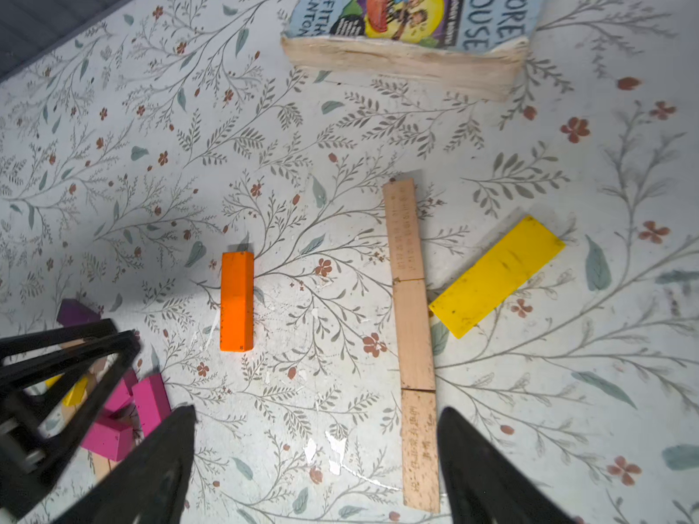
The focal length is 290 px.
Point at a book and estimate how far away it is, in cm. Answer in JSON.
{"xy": [401, 64], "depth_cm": 23.3}
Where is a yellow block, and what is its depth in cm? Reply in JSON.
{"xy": [497, 274], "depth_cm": 20.5}
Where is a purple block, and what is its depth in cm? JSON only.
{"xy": [74, 313], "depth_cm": 36.9}
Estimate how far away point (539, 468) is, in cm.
19.8
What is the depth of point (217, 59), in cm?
34.2
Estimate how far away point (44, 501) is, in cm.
37.3
